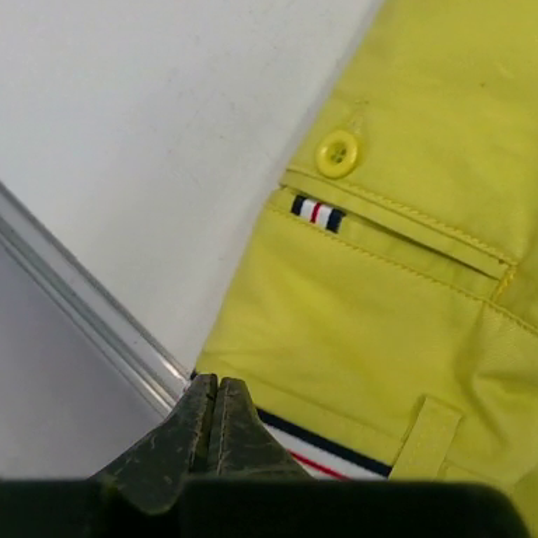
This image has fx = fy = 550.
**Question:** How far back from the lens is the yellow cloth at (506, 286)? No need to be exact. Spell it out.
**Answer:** seventeen centimetres

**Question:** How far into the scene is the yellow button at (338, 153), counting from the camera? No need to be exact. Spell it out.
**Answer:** eighteen centimetres

